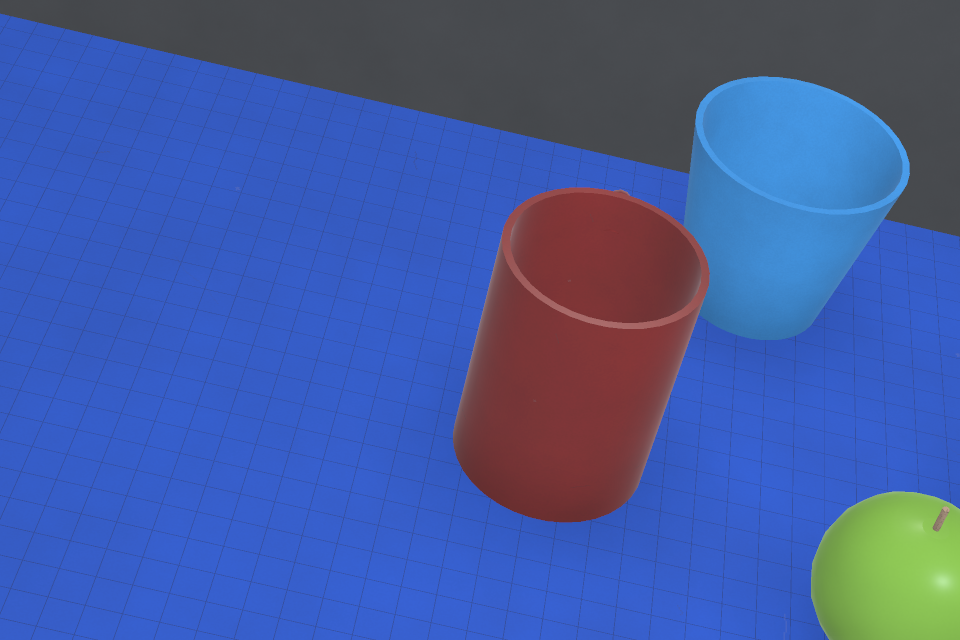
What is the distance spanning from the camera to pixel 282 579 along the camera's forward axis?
0.674 metres

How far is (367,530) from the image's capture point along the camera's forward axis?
0.697 meters

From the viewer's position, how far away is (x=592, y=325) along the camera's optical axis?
650mm

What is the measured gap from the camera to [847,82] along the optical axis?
3.516 feet

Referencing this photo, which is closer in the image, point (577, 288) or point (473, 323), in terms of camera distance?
point (577, 288)

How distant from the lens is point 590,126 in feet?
3.657

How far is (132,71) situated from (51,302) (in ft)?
0.522

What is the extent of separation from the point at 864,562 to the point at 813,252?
158 millimetres

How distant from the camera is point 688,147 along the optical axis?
1.115m

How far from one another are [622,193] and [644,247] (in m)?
0.022

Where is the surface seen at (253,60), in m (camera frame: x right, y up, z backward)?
(-0.132, 0.151, -1.116)

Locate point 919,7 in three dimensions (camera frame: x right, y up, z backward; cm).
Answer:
(23.7, 16.8, -103.5)

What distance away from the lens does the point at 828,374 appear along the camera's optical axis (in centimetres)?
80.6

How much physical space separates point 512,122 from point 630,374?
0.473 m

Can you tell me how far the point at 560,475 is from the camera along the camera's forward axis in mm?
700

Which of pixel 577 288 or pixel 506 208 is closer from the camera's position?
pixel 577 288

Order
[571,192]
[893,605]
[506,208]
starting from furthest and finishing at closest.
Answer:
[506,208], [571,192], [893,605]
